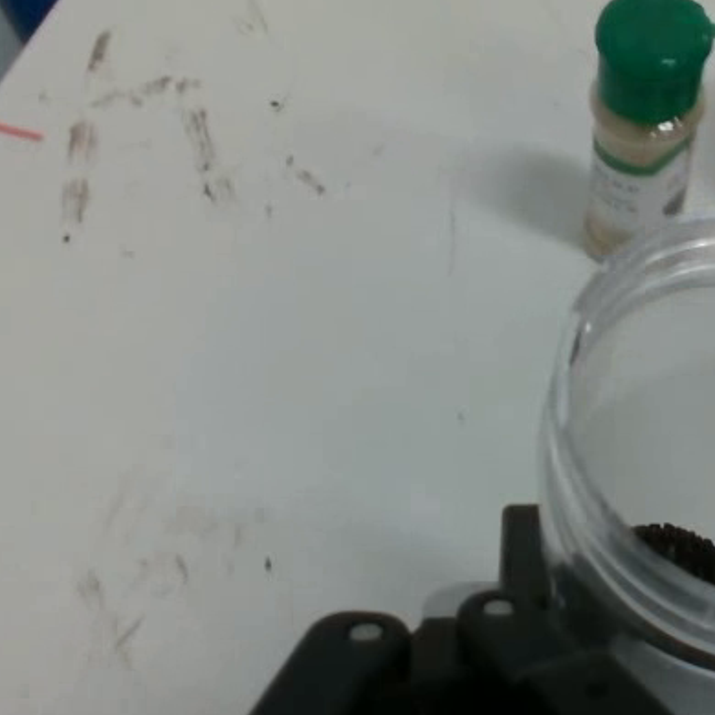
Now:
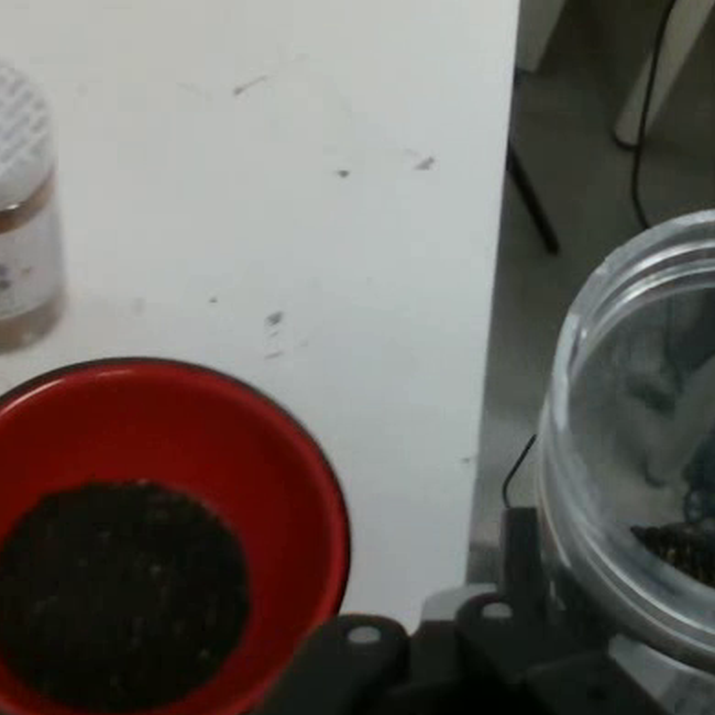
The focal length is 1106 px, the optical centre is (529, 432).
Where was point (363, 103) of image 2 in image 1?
out of view
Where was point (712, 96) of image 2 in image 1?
out of view
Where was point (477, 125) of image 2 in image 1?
out of view
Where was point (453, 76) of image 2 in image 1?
out of view
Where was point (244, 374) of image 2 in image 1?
out of view
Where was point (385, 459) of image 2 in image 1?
out of view
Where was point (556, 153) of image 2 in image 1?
out of view
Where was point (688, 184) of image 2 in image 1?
out of view
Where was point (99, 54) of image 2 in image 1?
out of view
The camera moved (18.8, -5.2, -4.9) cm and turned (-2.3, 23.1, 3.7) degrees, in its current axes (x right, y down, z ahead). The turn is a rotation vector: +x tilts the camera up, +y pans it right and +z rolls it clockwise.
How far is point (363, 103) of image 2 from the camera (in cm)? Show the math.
Match in image 1: out of view, so can't triangulate
Depth ≈ 61.2 cm
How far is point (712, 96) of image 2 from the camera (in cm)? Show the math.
Match in image 1: out of view, so can't triangulate
Depth ≈ 145.9 cm
